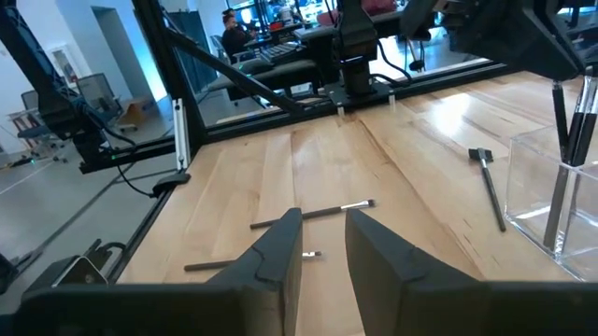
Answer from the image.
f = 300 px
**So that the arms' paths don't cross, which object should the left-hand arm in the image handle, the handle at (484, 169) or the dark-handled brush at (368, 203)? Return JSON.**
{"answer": "the dark-handled brush"}

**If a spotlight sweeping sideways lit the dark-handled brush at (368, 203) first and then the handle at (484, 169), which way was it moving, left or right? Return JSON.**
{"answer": "right"}

